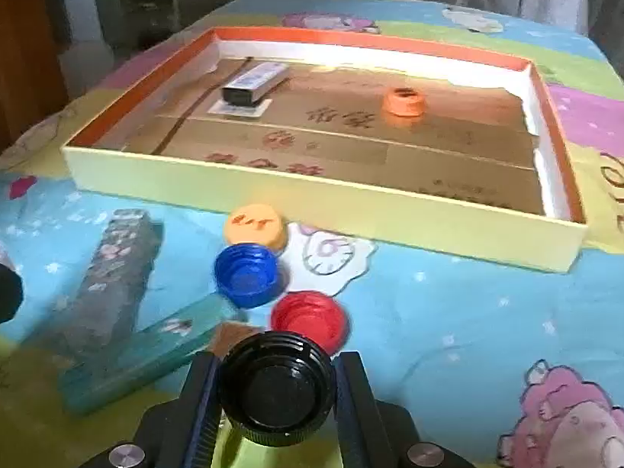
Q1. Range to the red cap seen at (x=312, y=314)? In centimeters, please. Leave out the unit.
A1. 19.5

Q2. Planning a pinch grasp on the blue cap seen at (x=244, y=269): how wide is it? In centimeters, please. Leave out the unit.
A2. 2.9

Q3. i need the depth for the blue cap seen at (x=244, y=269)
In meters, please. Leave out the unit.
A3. 0.222

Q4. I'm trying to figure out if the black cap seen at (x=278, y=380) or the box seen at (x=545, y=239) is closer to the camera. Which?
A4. black cap

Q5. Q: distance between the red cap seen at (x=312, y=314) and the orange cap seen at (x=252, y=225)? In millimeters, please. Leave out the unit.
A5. 59

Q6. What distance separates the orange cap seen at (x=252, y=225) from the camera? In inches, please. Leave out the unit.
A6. 9.1

